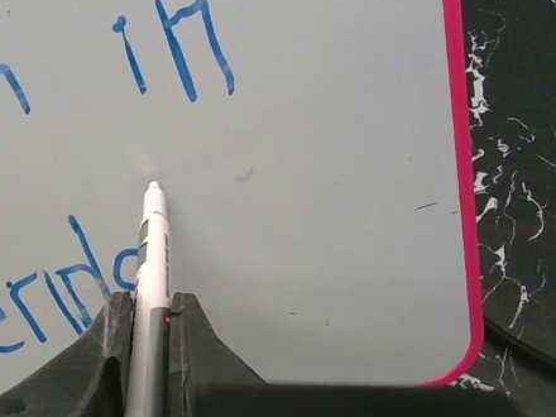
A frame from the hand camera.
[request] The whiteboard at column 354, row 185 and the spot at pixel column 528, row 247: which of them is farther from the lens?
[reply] The spot at pixel column 528, row 247
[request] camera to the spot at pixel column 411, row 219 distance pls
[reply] 23.2 cm
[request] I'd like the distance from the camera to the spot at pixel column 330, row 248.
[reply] 22.9 cm
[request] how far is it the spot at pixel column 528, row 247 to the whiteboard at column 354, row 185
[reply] 16.3 cm
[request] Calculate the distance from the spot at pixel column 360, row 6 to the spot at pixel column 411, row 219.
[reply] 8.6 cm
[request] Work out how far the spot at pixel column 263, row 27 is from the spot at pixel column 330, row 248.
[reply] 9.1 cm
